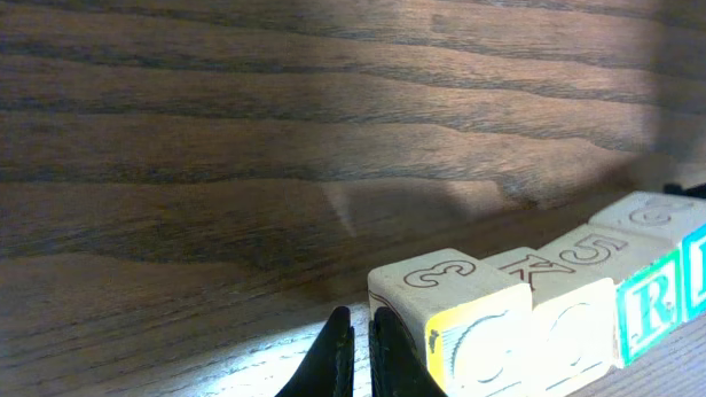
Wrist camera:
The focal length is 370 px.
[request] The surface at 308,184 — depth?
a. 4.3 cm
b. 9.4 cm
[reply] b
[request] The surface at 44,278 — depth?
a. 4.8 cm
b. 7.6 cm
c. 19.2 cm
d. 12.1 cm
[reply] b
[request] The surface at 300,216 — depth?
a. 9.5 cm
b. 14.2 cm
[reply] a
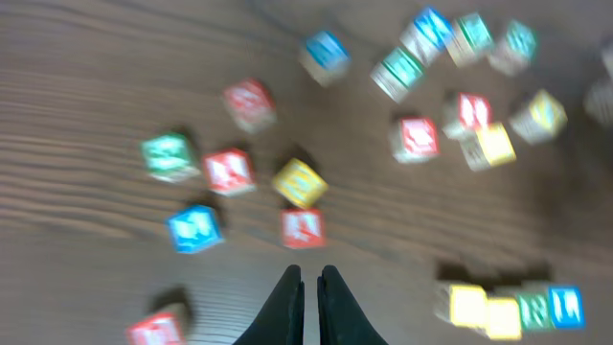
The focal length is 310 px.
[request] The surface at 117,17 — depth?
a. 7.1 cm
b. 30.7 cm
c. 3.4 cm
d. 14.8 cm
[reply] b
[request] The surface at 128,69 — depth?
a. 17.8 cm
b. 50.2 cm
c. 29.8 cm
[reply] c
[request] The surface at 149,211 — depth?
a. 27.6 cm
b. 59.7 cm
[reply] a
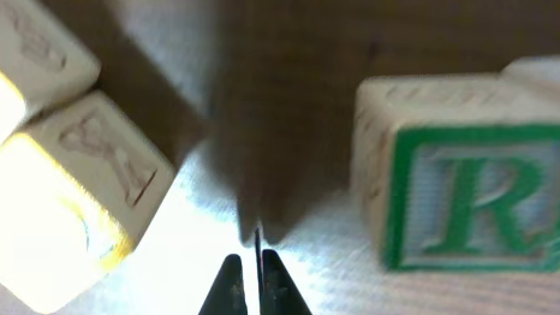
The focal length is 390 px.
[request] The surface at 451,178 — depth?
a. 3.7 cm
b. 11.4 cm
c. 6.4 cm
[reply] c
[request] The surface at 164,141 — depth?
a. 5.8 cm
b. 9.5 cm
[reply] b
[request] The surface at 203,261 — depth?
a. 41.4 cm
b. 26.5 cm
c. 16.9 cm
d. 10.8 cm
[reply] d
